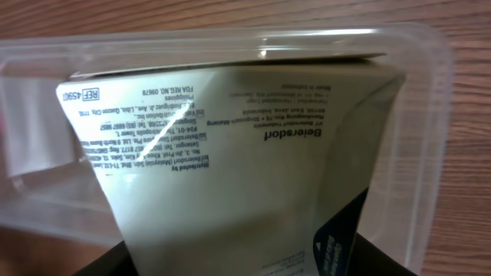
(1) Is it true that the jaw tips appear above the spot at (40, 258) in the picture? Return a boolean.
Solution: True
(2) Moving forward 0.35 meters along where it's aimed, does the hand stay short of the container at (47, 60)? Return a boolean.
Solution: False
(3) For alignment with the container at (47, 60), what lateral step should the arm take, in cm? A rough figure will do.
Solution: 22 to the left
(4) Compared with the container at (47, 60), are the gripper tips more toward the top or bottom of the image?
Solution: Bottom
